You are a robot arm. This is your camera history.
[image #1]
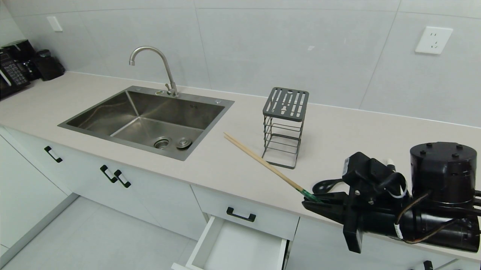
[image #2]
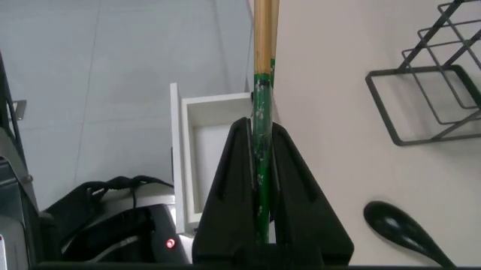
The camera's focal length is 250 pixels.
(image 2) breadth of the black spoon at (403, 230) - 3.1 cm
